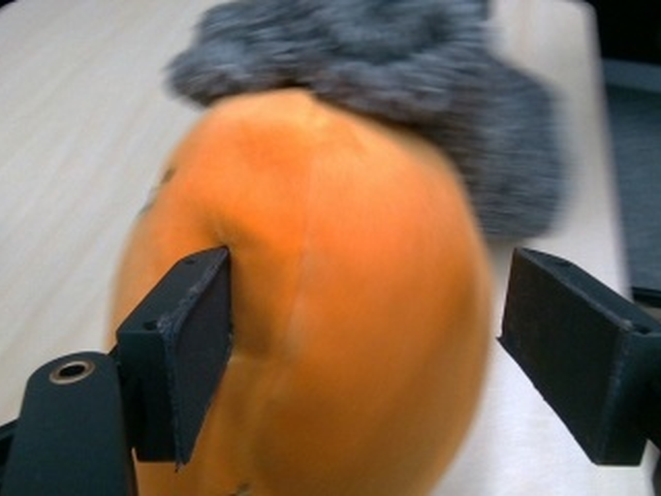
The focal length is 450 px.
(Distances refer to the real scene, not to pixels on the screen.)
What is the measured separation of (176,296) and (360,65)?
8.4 cm

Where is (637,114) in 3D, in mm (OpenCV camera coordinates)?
(844, -367, 1223)

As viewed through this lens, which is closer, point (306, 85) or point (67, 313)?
point (306, 85)

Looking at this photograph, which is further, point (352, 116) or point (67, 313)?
point (67, 313)

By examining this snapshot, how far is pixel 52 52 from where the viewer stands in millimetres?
420

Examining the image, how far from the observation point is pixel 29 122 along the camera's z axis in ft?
1.15

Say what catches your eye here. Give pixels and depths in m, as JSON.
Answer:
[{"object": "ball", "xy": [327, 290], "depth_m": 0.089}]

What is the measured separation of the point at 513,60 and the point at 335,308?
0.31 meters

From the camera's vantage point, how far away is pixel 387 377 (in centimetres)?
10.1

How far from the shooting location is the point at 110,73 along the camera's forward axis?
1.260ft

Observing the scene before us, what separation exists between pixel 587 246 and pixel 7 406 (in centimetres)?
29.1

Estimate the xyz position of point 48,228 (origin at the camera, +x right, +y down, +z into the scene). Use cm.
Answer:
(-17.4, -1.2, 27.6)

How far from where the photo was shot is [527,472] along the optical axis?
16.7 cm

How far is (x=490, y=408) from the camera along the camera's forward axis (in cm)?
18.2

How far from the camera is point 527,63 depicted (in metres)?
0.32

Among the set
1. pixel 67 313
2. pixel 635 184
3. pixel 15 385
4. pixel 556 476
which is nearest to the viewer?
pixel 556 476

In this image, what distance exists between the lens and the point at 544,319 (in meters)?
0.09

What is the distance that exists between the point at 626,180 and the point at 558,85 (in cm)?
97.5
